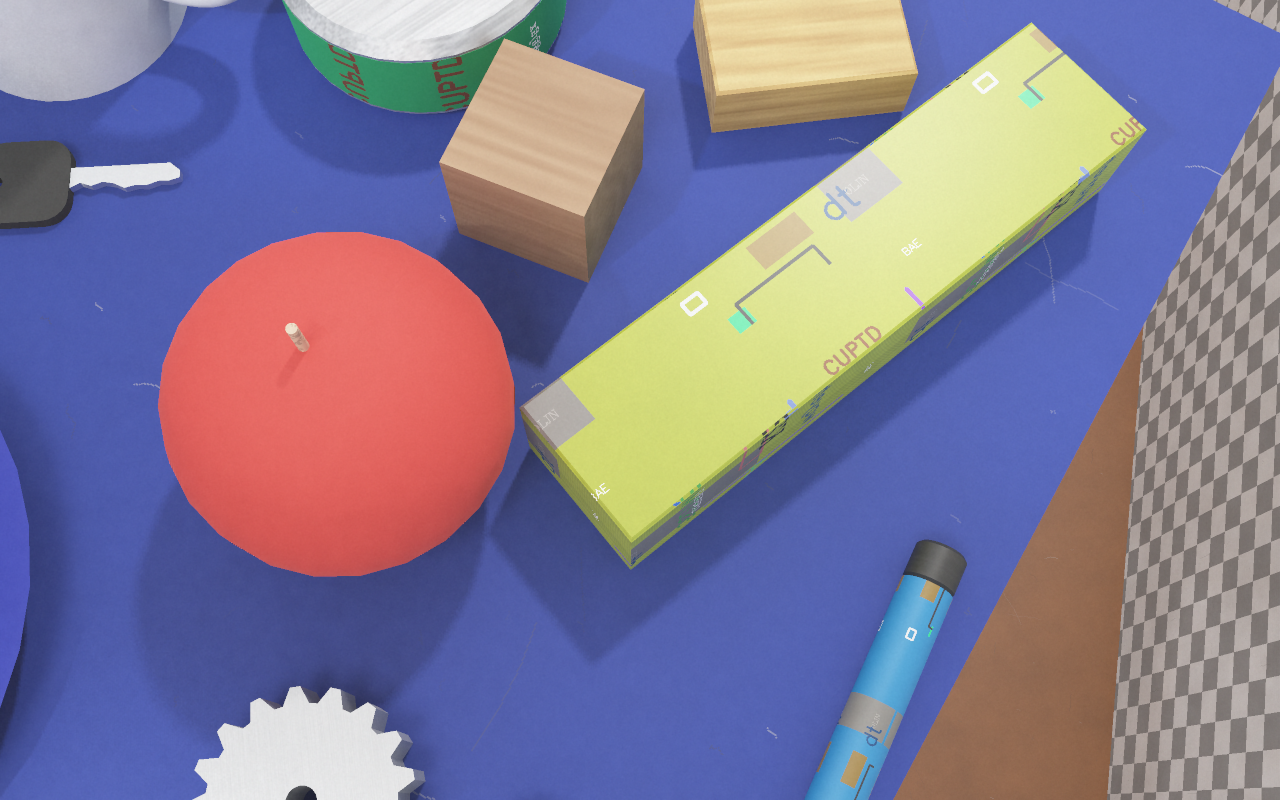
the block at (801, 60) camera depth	35.0 cm
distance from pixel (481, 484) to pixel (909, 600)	11.3 cm
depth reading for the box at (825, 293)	31.2 cm
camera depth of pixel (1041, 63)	33.5 cm
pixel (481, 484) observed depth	28.6 cm
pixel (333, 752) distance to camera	29.2 cm
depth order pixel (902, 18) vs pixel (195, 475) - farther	pixel (902, 18)
